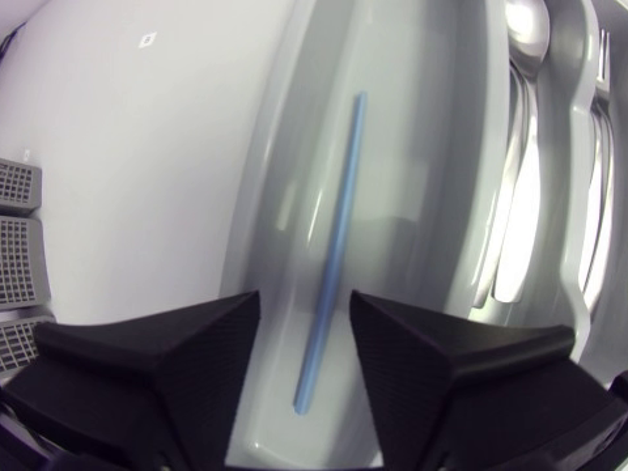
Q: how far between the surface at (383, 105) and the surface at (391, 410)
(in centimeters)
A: 14.2cm
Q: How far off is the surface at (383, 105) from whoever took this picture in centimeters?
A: 14.6cm
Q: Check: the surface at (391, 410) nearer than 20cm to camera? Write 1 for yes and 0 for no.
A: 1
